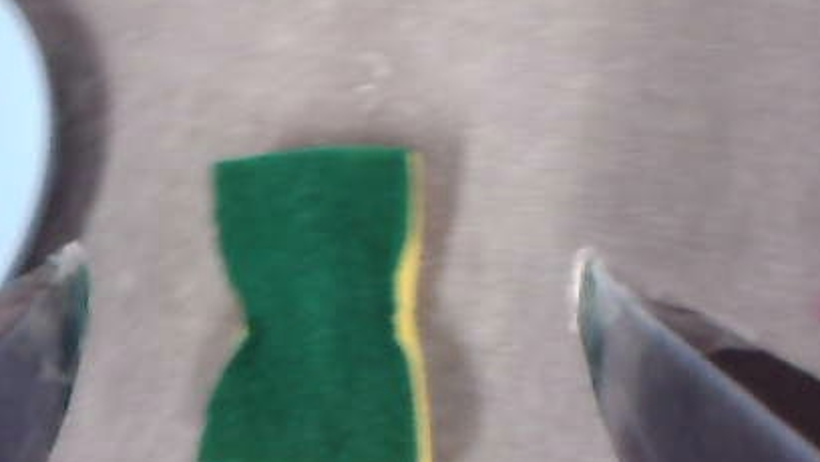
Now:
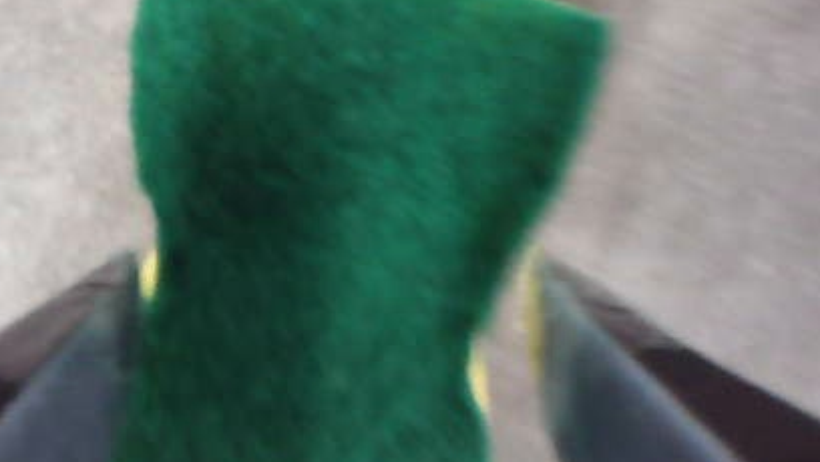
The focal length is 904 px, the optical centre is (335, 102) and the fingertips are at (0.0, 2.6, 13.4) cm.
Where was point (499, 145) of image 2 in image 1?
[373, 216]
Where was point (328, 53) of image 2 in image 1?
[288, 194]
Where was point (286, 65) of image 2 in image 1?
[273, 201]
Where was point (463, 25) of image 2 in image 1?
[344, 167]
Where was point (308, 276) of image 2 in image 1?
[306, 299]
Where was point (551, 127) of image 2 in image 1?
[396, 197]
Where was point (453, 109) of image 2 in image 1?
[348, 204]
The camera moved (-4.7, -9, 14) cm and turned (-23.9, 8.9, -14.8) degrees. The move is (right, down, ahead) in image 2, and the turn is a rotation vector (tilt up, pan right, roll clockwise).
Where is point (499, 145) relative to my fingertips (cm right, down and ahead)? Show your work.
Same point in image 1: (373, 216)
Lens distortion: small
With the camera's turn undone = (373, 216) rotated by (23.9, -8.9, 14.8) degrees = (249, -179)
Parallax in y = -179 - 145 = -324 px
Pixels from centre = -179 - 102 = -281 px
Depth = (focal length · move down - pixels from centre · move ahead) / parallax = (904 · (-9) - (-281) · 14) / (-324) = (-8136 - (-3934)) / (-324) = -4202 / (-324) = 13.0 cm
Right of the camera = (x - centre x) · depth / focal length = (499 - 335) · 13.0 / 904 = 2.4 cm
Down from the camera = (y - centre y) · depth / focal length = (145 - 102) · 13.0 / 904 = 0.6 cm
Offset = (right, down, depth) - fingertips = (2.4, 0.6, 13.0) - (0.0, 2.6, 13.4) = (2.4, -2.0, -0.4) cm
Between the fingers? no
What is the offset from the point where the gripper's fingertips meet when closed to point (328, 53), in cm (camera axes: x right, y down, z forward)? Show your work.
Same point in image 1: (288, 194)
Lens distortion: small
With the camera's turn undone = (288, 194) rotated by (23.9, -8.9, 14.8) degrees = (166, -228)
Parallax in y = -228 - 53 = -281 px
Pixels from centre = -228 - 102 = -330 px
Depth = (focal length · move down - pixels from centre · move ahead) / parallax = (904 · (-9) - (-330) · 14) / (-281) = (-8136 - (-4620)) / (-281) = -3516 / (-281) = 12.5 cm
Right of the camera = (x - centre x) · depth / focal length = (328 - 335) · 12.5 / 904 = -0.1 cm
Down from the camera = (y - centre y) · depth / focal length = (53 - 102) · 12.5 / 904 = -0.7 cm
Offset = (right, down, depth) - fingertips = (-0.1, -0.7, 12.5) - (0.0, 2.6, 13.4) = (-0.1, -3.3, -0.9) cm
Between the fingers? no
